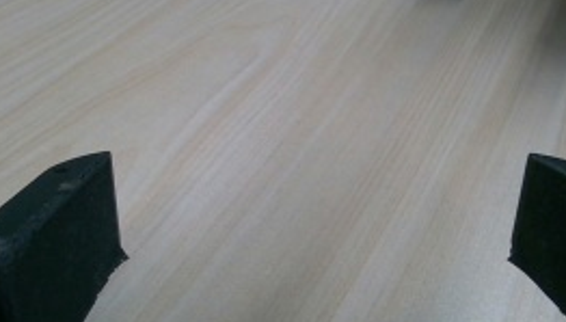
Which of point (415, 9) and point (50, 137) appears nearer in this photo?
point (50, 137)

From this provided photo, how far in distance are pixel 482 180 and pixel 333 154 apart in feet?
0.175

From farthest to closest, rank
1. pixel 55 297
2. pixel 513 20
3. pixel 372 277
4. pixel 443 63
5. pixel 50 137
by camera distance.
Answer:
1. pixel 513 20
2. pixel 443 63
3. pixel 50 137
4. pixel 372 277
5. pixel 55 297

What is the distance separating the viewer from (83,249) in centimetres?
8.0

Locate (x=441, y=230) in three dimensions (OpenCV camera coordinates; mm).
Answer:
(51, 22, 154)

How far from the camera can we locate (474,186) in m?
0.165

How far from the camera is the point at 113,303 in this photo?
13.2 cm

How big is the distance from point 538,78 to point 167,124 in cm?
16.0

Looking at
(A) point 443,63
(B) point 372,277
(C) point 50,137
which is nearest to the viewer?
(B) point 372,277

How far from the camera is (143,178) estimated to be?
16.0cm

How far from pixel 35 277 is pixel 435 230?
4.79 inches

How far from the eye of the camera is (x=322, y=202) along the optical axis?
0.518ft

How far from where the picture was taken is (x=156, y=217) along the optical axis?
0.151 m

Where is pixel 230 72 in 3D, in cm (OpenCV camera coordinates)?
(-2.2, -3.8, 19.7)

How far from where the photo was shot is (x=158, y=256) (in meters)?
0.142

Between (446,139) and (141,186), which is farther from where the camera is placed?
(446,139)

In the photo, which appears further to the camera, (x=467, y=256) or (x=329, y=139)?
(x=329, y=139)

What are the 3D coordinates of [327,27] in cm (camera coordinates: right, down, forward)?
(2.1, -6.4, 22.0)

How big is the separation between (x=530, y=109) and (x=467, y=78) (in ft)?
0.091

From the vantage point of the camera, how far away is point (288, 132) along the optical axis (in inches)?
6.95

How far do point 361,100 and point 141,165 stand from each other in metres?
0.090

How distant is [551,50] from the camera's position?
21.8 cm

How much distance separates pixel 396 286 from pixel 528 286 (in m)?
0.040
